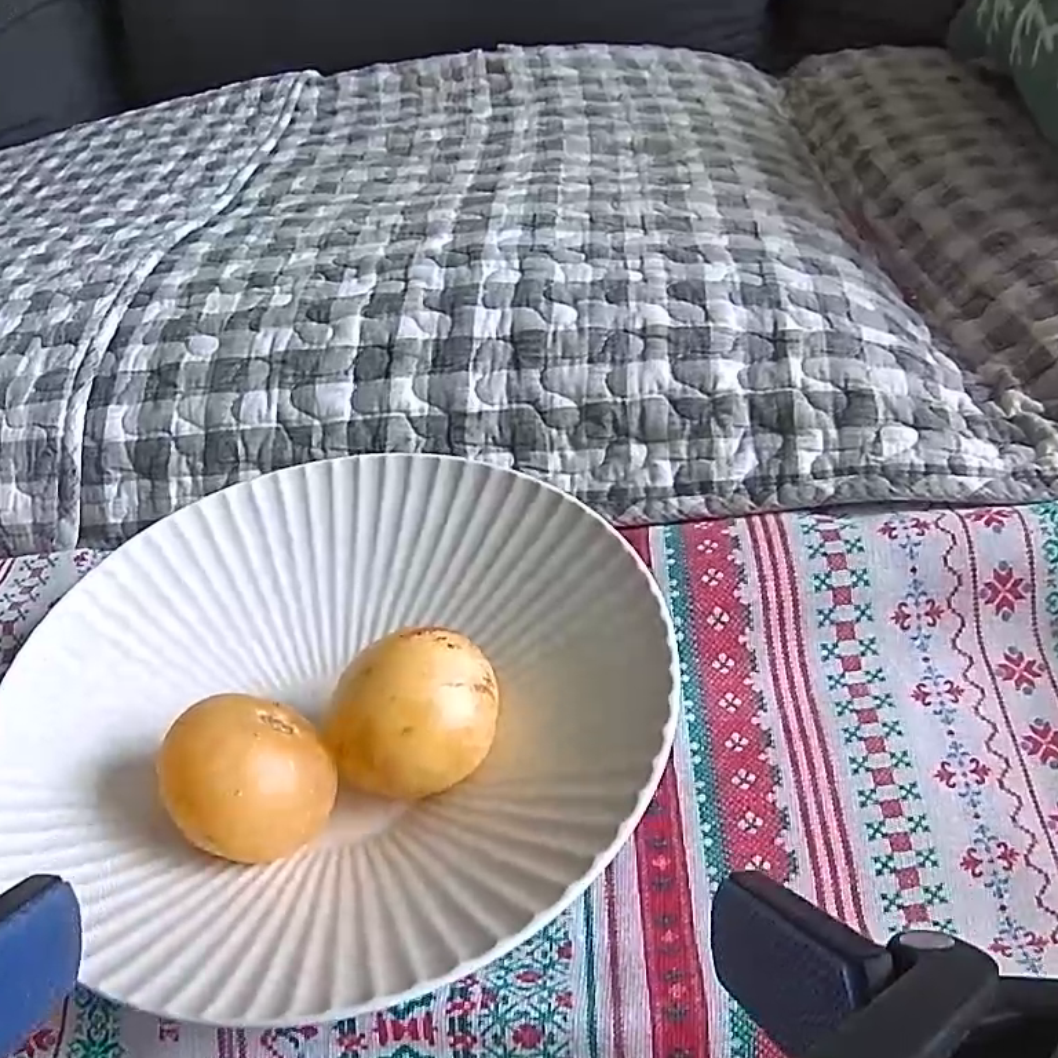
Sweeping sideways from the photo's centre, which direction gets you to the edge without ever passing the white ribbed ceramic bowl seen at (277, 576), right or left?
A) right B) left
A) right
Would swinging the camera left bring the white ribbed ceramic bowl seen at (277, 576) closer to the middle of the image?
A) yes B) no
A) yes
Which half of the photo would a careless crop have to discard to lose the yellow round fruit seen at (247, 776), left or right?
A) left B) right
A) left
